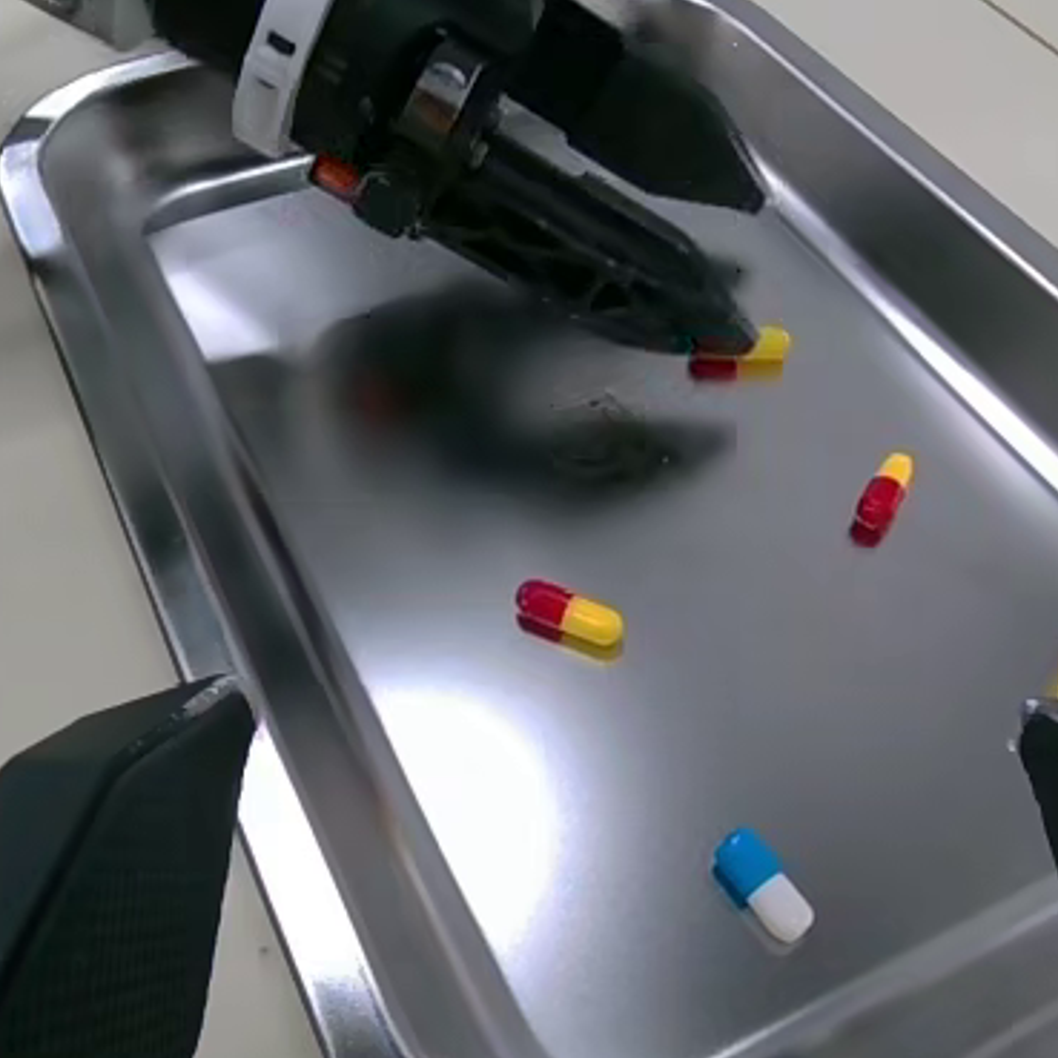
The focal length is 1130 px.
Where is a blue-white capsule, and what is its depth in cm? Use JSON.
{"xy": [746, 867], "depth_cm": 18.7}
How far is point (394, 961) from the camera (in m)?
0.17
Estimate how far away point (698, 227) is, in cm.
29.2
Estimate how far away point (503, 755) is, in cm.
20.3
